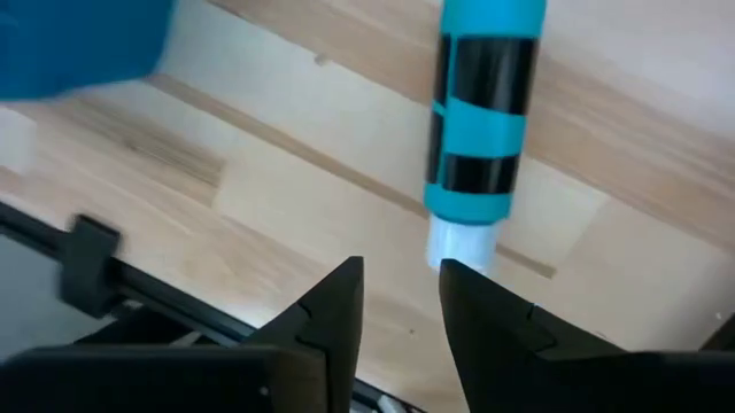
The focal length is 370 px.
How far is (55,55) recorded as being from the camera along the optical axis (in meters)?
0.12

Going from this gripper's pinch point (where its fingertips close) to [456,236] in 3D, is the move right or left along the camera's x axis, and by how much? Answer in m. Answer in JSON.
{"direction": "right", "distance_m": 0.022}

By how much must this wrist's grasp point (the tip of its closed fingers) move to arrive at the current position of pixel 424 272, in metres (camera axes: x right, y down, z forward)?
(0.016, 0.012, 0.067)

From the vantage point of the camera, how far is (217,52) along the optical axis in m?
0.16

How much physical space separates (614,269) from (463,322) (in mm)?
115

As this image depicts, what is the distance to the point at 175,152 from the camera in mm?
179

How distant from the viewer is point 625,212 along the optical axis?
0.15 m

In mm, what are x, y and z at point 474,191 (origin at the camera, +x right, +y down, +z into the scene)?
(37, -6, 128)

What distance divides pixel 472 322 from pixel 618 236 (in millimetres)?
115

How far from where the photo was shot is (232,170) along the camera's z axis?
0.18 metres

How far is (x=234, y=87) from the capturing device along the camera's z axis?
16.4cm

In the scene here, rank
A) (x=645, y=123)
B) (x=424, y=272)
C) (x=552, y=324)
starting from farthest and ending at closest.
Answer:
(x=424, y=272), (x=645, y=123), (x=552, y=324)

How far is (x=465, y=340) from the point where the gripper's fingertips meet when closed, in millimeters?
30

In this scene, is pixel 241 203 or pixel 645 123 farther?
pixel 241 203

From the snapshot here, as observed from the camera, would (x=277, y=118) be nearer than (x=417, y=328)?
Yes

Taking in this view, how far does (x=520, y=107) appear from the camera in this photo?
0.12 meters

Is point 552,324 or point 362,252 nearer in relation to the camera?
point 552,324

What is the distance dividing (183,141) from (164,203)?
0.116 ft

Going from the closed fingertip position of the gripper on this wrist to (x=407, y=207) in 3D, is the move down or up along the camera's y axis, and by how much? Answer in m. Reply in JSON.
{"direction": "up", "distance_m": 0.019}

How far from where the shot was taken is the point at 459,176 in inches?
5.02

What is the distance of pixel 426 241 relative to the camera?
0.561 ft

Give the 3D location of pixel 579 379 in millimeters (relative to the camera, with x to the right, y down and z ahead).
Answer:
(26, 21, 46)

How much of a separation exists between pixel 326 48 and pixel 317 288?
0.357ft

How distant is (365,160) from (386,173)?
0.036ft

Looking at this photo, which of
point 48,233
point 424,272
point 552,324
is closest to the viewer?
point 552,324

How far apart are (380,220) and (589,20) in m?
0.11

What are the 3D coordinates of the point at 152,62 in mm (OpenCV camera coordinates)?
(-94, -64, 162)
